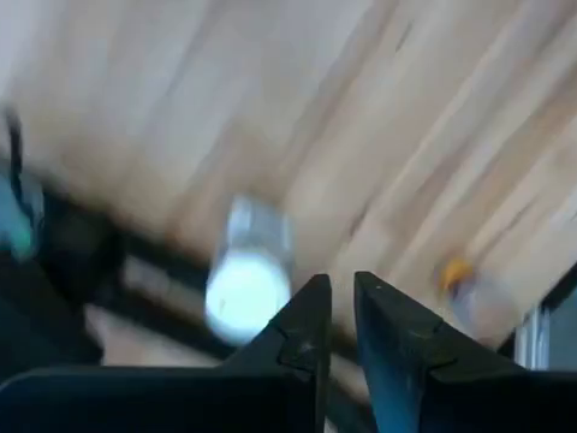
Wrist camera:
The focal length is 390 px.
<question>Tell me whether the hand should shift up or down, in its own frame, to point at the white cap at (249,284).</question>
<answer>down</answer>
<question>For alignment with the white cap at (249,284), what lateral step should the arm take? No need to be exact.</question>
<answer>left: 38 millimetres</answer>
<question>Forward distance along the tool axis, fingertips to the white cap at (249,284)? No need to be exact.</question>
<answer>approx. 85 millimetres</answer>
